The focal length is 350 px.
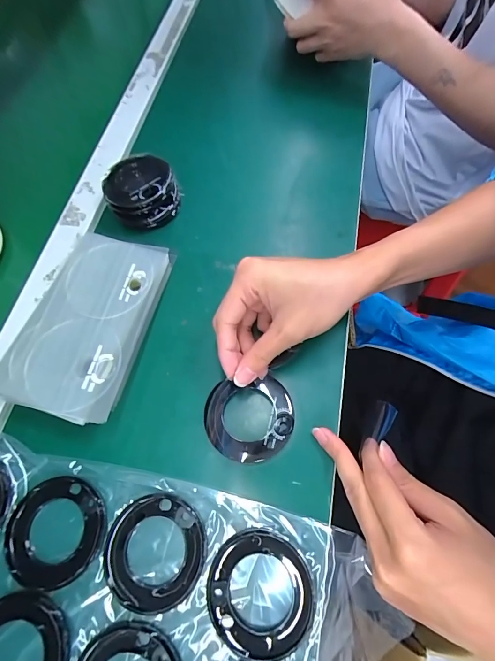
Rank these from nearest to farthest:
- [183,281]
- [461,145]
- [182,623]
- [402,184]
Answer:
[182,623]
[183,281]
[461,145]
[402,184]

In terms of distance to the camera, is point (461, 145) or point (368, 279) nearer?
point (368, 279)

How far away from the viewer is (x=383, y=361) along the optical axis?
47.5cm

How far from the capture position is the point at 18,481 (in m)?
0.290

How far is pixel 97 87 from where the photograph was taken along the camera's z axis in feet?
3.555

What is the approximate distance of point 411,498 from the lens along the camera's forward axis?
0.252m

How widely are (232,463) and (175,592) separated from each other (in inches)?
3.88

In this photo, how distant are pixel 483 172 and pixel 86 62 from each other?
43.57 inches

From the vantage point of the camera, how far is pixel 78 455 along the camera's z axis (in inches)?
11.75

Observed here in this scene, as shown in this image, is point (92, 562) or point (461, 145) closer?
point (92, 562)

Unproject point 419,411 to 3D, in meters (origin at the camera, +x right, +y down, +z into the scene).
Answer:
(0.208, 0.098, 0.418)

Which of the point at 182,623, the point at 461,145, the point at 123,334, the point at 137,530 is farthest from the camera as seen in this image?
the point at 461,145

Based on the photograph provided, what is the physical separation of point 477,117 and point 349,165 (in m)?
0.188

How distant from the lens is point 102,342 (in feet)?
1.020

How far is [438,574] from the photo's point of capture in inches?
8.10

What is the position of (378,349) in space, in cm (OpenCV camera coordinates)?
(18.8, 2.7, 49.3)

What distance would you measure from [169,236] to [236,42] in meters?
0.539

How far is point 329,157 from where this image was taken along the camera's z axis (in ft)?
1.449

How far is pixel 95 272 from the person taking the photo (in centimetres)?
33.9

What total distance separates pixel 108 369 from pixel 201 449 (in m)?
0.107

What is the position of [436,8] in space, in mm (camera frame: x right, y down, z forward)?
(363, -618, 664)

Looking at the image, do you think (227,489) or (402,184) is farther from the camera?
(402,184)

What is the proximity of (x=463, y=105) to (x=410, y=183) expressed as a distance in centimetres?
15.5
